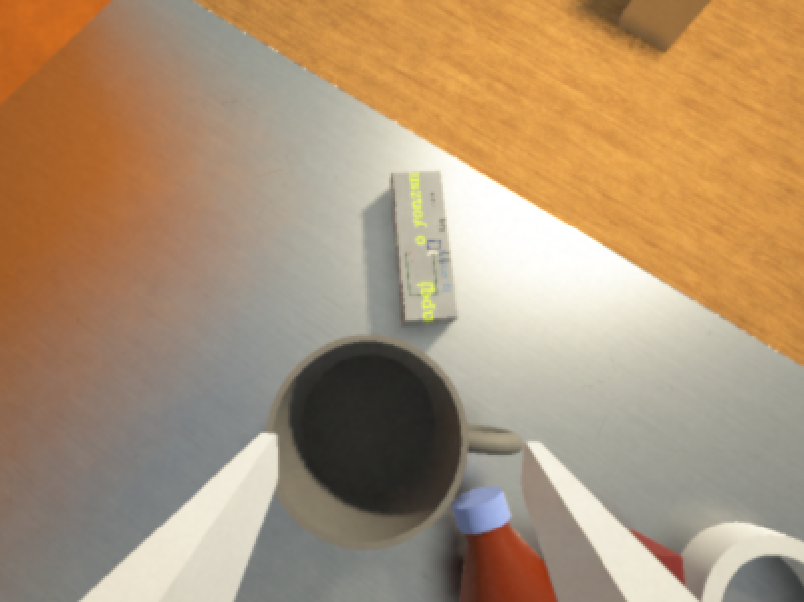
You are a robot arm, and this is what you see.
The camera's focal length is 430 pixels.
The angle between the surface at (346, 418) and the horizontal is 0°.
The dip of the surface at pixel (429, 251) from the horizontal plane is 0°.
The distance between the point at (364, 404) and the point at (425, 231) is 11.9 centimetres.
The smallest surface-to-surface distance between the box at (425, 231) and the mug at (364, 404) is 1.9 centimetres.
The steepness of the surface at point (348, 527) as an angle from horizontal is 90°.
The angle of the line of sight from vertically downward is 12°.
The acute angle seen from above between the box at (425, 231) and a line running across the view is 85°.
